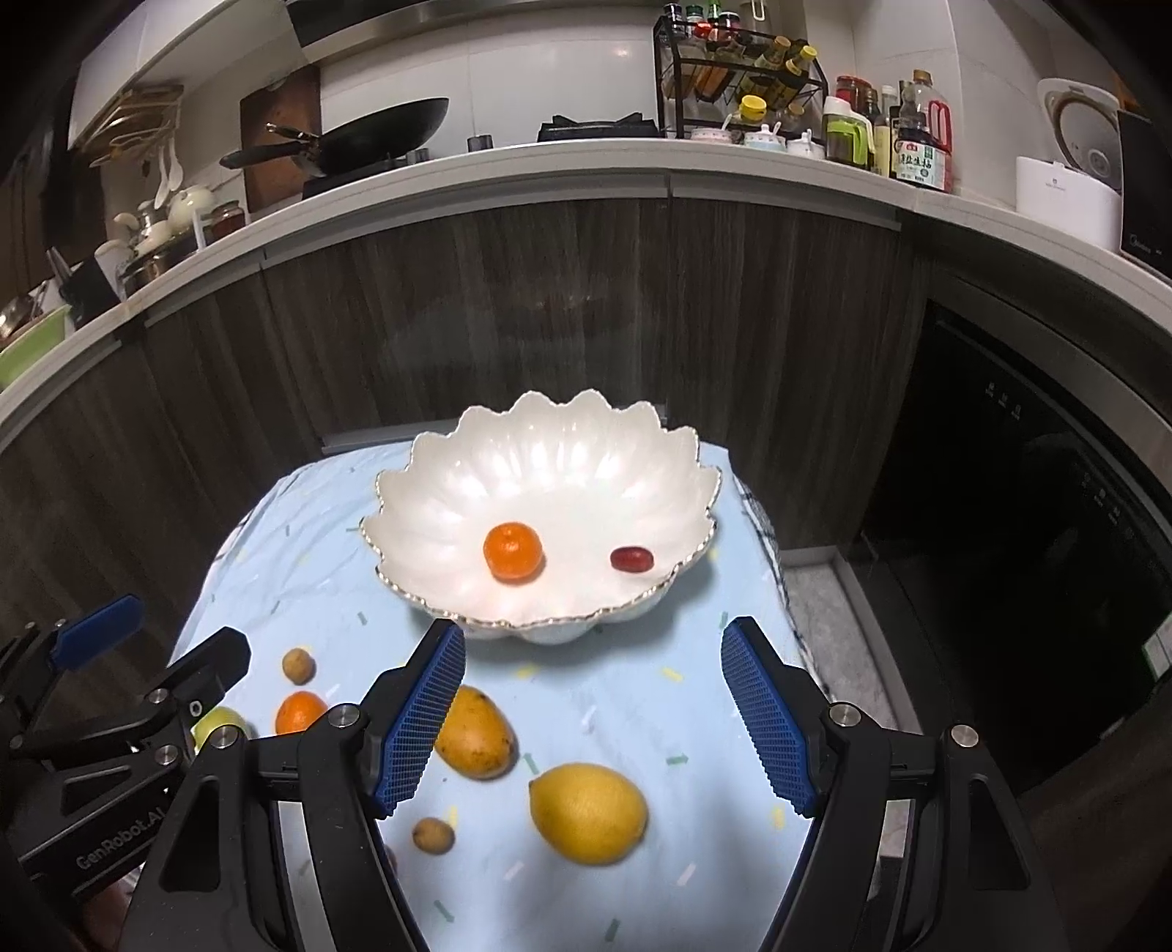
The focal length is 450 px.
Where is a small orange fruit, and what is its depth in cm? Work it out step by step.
Location: (514, 553)
Endpoints: (499, 524), (526, 578)
Apparent size = √((526 - 499)² + (578 - 524)²) = 60 px
True size ≈ 4.6 cm
Distance = focal length × true size / apparent size = 450 × 4.6 / 60 = 34.5 cm
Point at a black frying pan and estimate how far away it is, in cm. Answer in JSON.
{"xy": [339, 153], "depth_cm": 52.6}
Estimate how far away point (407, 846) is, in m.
0.19
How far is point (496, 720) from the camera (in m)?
0.24
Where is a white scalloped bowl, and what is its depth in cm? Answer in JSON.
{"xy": [592, 474], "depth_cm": 44.2}
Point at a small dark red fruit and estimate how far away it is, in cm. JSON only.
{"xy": [632, 560], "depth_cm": 34.2}
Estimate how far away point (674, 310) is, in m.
0.56
